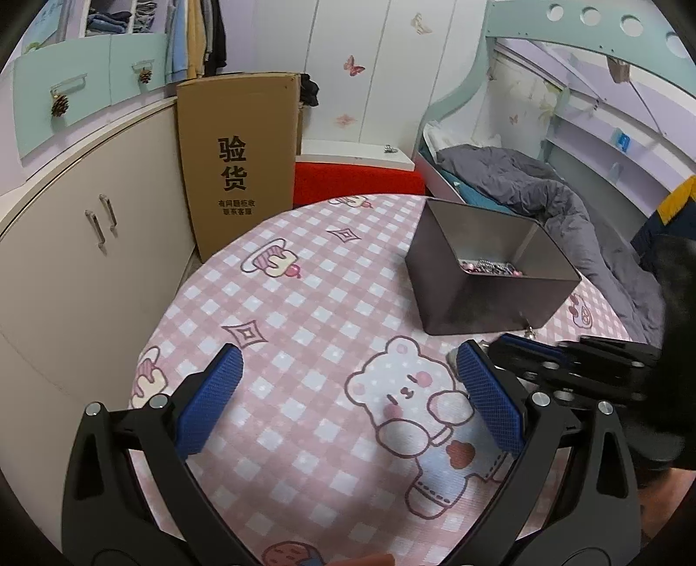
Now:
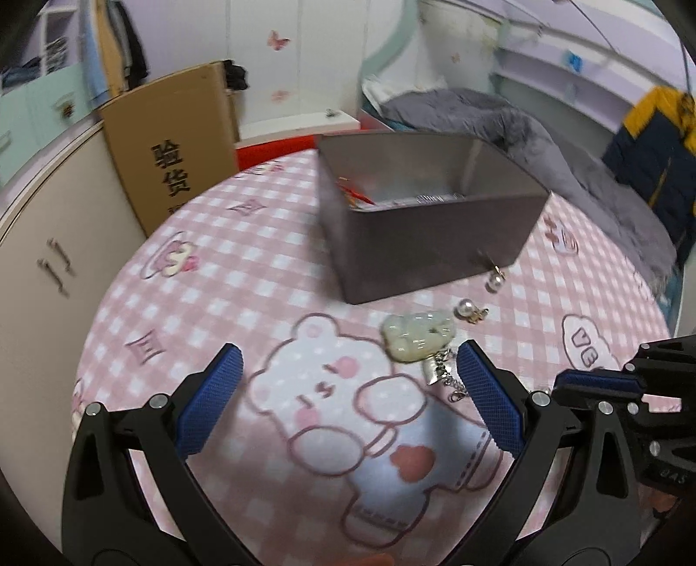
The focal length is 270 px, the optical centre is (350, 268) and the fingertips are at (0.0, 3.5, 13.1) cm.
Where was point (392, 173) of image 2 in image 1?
[466, 236]
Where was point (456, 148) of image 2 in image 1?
[518, 228]
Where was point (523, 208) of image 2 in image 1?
[561, 289]
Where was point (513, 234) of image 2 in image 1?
[549, 306]
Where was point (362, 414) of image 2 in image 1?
[431, 415]
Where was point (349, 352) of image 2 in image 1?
[426, 368]
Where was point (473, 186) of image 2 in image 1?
[522, 260]
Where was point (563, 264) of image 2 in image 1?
[578, 335]
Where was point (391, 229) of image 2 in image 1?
[482, 289]
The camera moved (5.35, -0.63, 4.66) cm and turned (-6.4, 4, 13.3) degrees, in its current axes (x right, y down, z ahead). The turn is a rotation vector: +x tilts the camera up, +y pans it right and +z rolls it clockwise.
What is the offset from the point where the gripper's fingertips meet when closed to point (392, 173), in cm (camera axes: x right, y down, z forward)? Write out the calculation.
Match in image 1: (466, 236)
Lens distortion: too large to triangulate
Depth by eye ≈ 20.0 cm
Right of the camera ≈ 3.3 cm
Down from the camera ≈ -7.5 cm
From the fingertips = (right, down, depth) - fingertips = (3.3, -7.5, 20.0) - (0.0, 3.5, 13.1) = (3.3, -11.0, 6.9) cm
Is that point where the fingertips would close? no
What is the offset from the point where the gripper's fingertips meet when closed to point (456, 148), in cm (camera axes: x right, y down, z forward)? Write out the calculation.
Match in image 1: (518, 228)
Lens distortion: too large to triangulate
Depth by eye ≈ 19.6 cm
Right of the camera ≈ 8.9 cm
Down from the camera ≈ -10.0 cm
From the fingertips = (right, down, depth) - fingertips = (8.9, -10.0, 19.6) - (0.0, 3.5, 13.1) = (8.9, -13.5, 6.5) cm
Is that point where the fingertips would close? no
